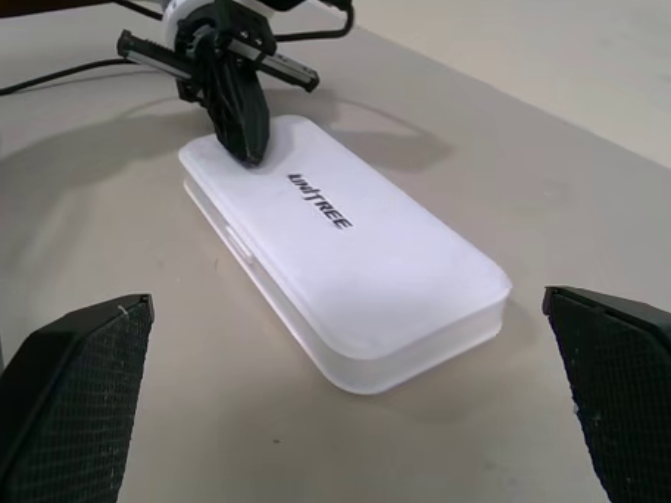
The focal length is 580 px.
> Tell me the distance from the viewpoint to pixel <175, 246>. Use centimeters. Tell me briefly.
The z-distance from the camera to pixel <175, 246> is 31.1cm.
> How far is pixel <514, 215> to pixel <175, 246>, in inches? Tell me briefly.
A string stretched from pixel <514, 215> to pixel <175, 246> would measure 7.5in.
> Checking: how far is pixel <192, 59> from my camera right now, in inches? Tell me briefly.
Seen from the camera, pixel <192, 59> lies at a depth of 13.7in.
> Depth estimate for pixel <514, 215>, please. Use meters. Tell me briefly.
Measured from the camera, pixel <514, 215> is 0.334m away.
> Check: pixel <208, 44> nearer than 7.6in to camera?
no
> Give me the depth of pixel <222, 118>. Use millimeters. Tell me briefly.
The range from the camera to pixel <222, 118> is 327mm.
